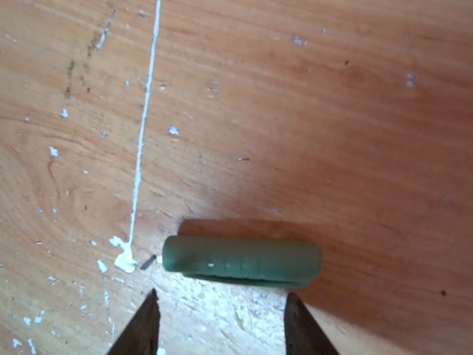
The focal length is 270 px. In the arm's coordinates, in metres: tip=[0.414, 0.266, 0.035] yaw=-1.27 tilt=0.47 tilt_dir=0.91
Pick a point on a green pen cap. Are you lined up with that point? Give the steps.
Green pen cap: pixel (242, 262)
Where the gripper would land: (234, 287)
Error right in the image ≈ 0.005 m
Error up in the image ≈ 0.015 m
Image right, in the arm's axes = (cos(yaw), sin(yaw)) = (cos(-1.27), sin(-1.27)) = (0.296, -0.955)
Image up, in the arm's axes = (-sin(yaw), cos(yaw)) = (0.955, 0.296)
Move = error right × image right + error up × image up = 0.005 × (0.296, -0.955) + 0.015 × (0.955, 0.296) = (0.016, 0.000) m
New position = tip + move = (0.414, 0.266) + (0.016, 0.000) = (0.430, 0.266) m
Distance to move = √(0.016² + 0.000²) = 0.016 m
Lined up (within 0.02 m)? 0.016 < 0.02, so yes
